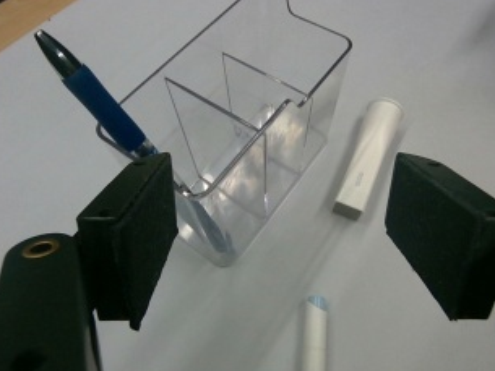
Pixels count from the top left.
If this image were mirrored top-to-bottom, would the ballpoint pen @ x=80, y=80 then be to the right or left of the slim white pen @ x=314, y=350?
Left
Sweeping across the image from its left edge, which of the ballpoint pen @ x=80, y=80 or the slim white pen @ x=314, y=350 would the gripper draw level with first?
The ballpoint pen
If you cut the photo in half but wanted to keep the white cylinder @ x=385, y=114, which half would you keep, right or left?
Right
